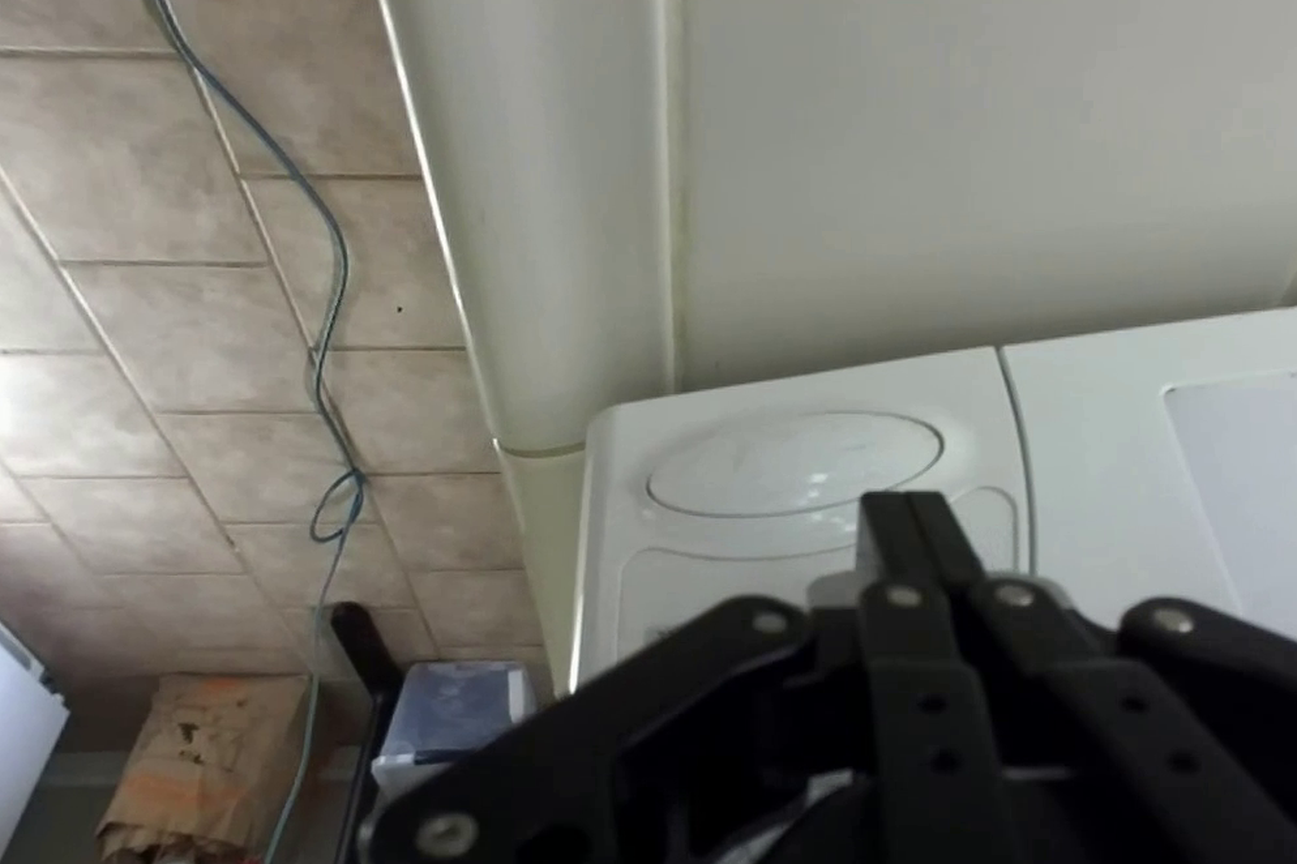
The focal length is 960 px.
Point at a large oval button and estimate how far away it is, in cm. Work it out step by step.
Position in the image: (784, 465)
Edges: (649, 474), (942, 452)
Apparent size = sqrt((942 - 649)**2 + (474 - 452)**2) = 294 px
Physical size ~ 6.4 cm
Distance from the camera = focal length * physical size / apparent size = 960 * 6.4 / 294 = 20.9 cm
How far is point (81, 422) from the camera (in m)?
1.594
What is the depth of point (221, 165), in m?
1.235
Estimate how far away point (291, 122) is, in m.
1.191
